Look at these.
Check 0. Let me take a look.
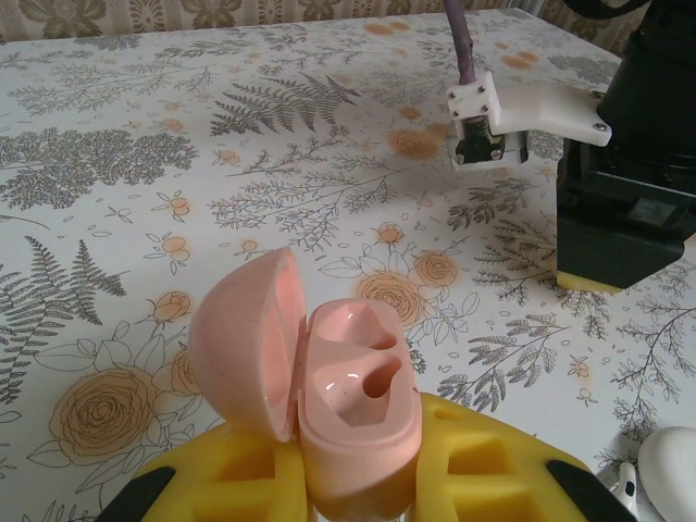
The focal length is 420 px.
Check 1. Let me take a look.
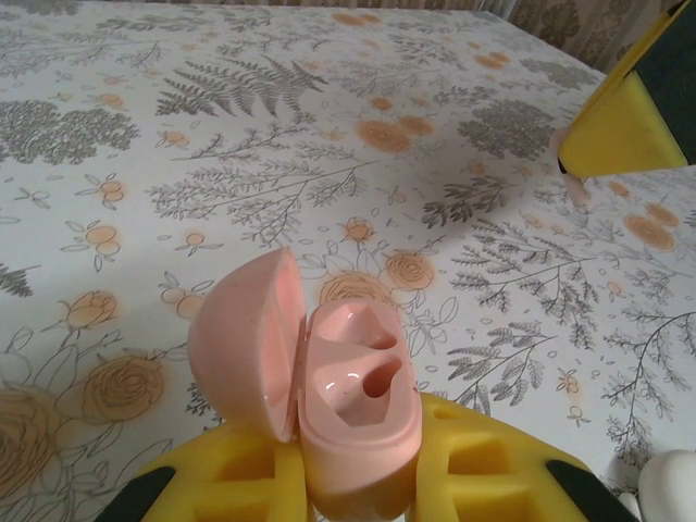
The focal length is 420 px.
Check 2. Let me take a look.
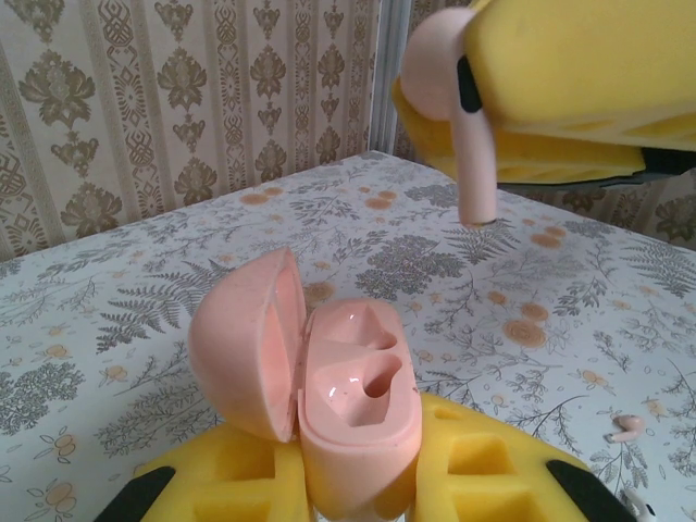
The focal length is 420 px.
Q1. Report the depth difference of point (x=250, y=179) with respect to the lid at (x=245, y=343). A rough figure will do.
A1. around 0.61 m

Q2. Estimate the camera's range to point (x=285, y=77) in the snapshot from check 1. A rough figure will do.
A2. around 0.37 m

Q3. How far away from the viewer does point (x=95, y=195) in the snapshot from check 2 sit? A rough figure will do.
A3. around 0.50 m

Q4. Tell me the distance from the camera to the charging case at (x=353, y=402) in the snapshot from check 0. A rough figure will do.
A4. around 0.08 m

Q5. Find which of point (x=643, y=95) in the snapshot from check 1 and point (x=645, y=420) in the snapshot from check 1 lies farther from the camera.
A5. point (x=645, y=420) in the snapshot from check 1

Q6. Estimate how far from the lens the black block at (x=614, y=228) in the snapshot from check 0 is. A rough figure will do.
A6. around 0.21 m

